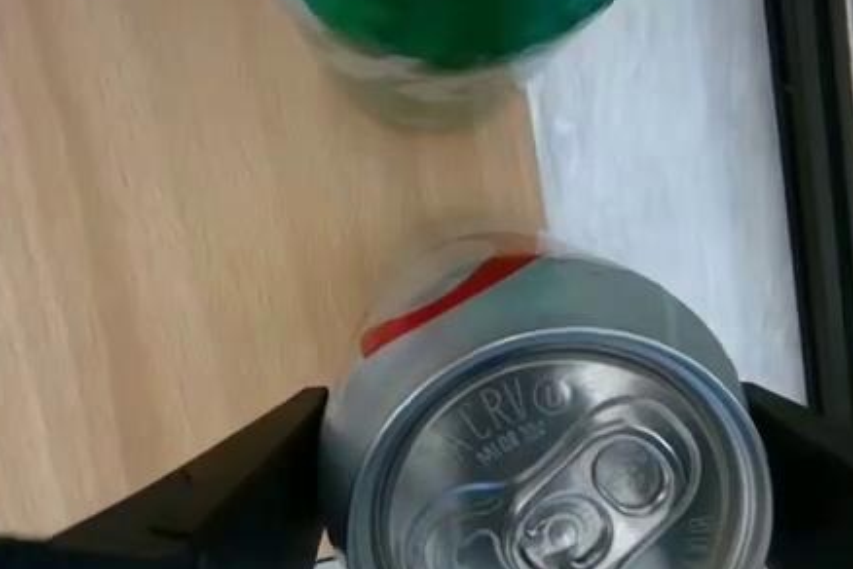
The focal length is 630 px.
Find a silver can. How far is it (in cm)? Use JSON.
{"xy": [548, 497], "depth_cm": 8.9}
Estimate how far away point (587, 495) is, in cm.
8.9
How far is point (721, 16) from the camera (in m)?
0.239
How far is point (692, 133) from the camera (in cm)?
24.7
